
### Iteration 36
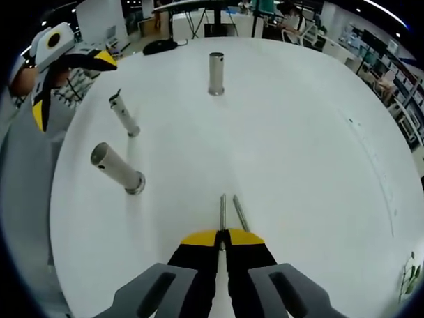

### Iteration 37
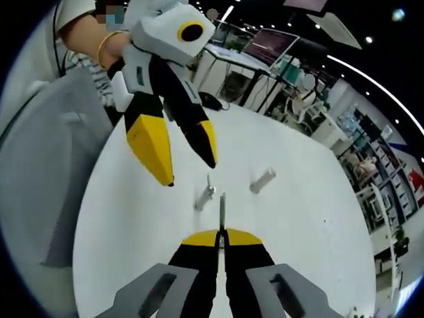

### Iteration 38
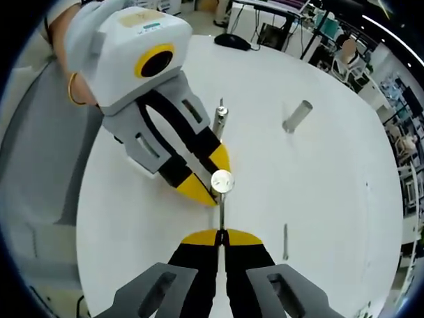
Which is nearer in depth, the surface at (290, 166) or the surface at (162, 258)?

the surface at (162, 258)

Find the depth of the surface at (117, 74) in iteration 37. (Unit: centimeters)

7.6cm

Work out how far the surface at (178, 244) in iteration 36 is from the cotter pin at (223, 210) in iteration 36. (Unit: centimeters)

5.3cm

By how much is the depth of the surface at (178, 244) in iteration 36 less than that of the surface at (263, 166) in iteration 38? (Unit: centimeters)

8.3cm

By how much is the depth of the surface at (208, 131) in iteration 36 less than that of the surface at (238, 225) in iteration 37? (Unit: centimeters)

6.5cm

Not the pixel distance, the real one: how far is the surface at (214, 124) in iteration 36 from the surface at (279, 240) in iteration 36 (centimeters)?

14.8cm

